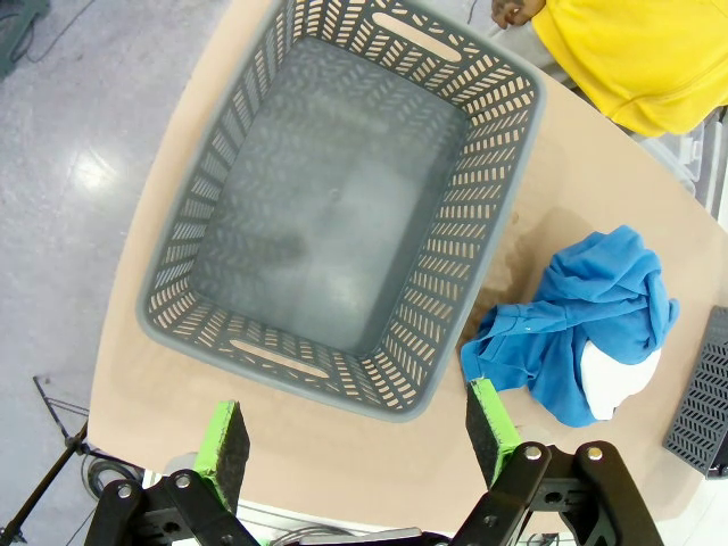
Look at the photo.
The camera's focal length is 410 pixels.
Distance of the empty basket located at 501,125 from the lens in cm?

34.1 centimeters

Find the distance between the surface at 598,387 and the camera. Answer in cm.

38.7 centimeters

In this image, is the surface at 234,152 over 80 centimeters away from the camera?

no

